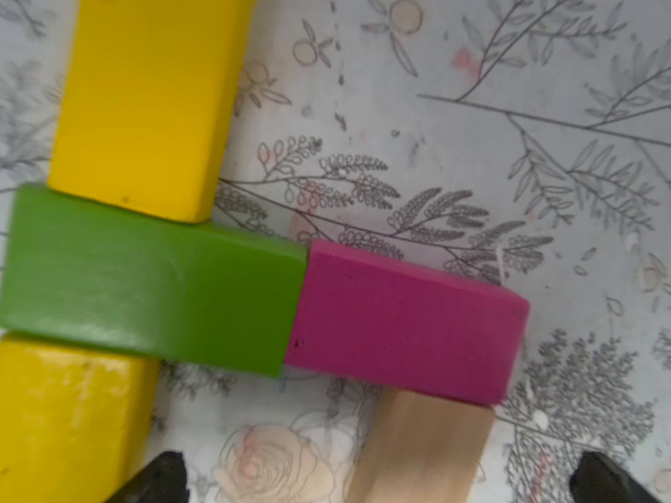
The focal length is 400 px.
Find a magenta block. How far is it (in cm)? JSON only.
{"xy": [410, 322], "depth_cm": 10.3}
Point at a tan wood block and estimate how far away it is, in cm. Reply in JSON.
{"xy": [410, 496], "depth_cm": 11.3}
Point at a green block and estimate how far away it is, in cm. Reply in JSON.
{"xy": [147, 277], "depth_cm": 8.9}
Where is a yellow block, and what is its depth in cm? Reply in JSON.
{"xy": [158, 53], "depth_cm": 8.2}
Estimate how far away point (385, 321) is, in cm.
10.2
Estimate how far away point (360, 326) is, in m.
0.100
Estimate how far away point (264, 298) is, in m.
0.095
